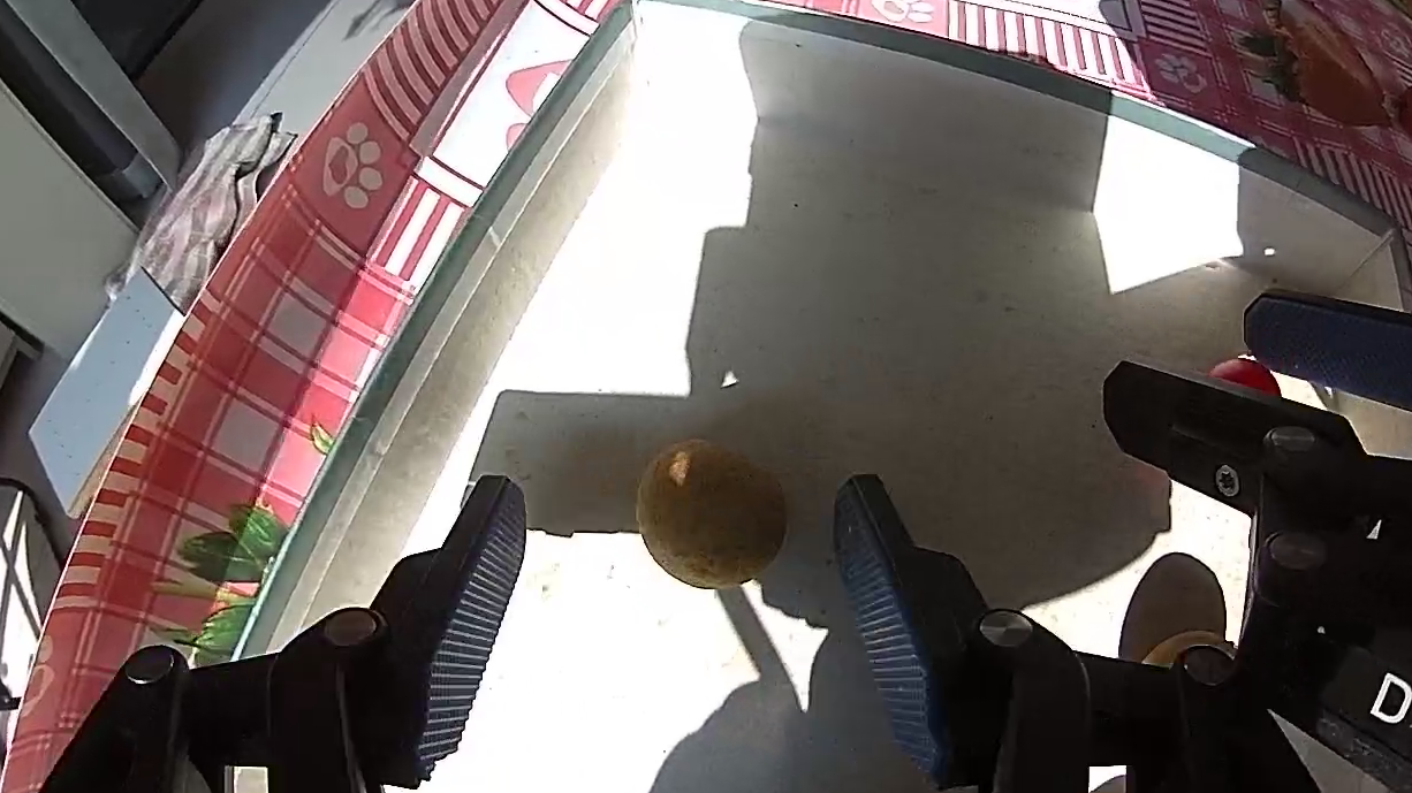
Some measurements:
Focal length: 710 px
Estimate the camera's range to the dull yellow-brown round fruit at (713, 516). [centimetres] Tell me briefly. Depth: 11.5 centimetres.
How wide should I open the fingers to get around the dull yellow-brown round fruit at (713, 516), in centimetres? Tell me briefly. Somewhere near 2.7 centimetres.
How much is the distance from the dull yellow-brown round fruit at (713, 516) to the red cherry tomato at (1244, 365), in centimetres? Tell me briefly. Straight line: 11.6 centimetres.
